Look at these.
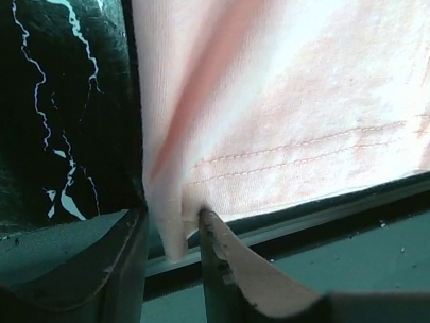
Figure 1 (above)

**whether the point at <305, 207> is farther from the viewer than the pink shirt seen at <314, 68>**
Yes.

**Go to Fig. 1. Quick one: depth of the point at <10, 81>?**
Approx. 103 millimeters.

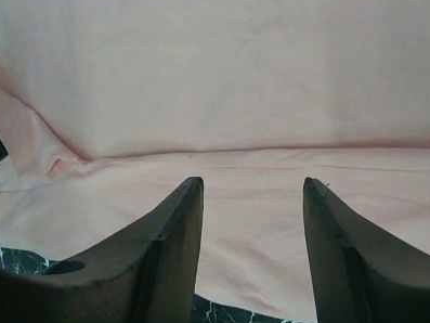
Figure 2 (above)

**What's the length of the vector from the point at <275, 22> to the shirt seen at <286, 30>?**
Approx. 10 millimeters.

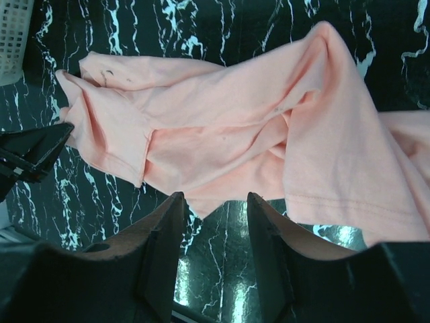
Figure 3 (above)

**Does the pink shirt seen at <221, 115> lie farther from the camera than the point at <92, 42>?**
No.

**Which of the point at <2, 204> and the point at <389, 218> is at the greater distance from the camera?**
The point at <2, 204>.

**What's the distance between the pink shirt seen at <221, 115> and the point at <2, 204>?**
Approx. 666 millimeters.

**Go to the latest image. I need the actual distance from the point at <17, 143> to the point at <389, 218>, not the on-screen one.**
Approx. 450 millimeters.

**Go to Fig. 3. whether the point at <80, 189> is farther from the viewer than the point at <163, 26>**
Yes.

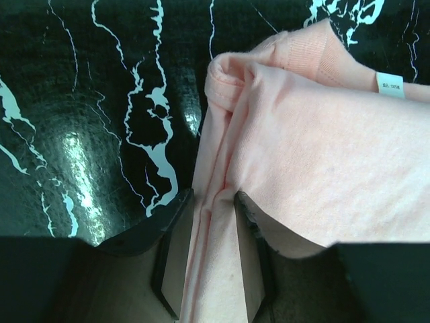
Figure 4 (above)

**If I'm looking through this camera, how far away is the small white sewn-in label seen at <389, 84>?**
Approx. 151 millimeters.

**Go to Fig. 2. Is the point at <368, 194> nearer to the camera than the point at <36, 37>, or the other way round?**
The point at <368, 194>.

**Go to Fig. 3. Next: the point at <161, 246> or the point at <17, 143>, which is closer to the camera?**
The point at <161, 246>.

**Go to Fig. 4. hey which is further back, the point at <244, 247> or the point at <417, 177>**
The point at <417, 177>.

